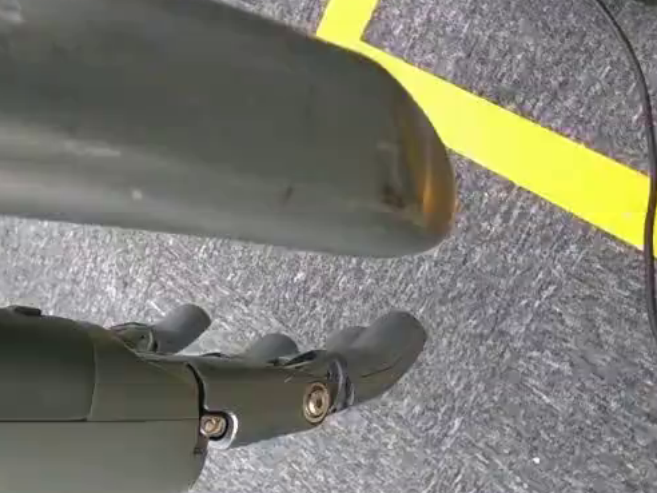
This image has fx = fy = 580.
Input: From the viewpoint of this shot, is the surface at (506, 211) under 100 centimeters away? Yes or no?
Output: Yes.
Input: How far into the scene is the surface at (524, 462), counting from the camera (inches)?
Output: 24.5 inches.
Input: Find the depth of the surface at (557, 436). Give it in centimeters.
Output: 60.4 centimeters.
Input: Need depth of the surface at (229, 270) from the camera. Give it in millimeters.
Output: 797 millimeters.
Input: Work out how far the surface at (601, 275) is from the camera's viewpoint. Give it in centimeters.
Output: 57.3 centimeters.
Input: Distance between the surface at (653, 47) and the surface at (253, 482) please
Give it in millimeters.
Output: 692 millimeters.
